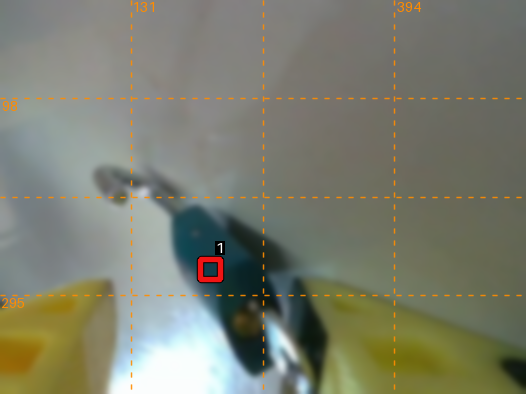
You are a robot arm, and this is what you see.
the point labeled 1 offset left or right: right 0.001 m
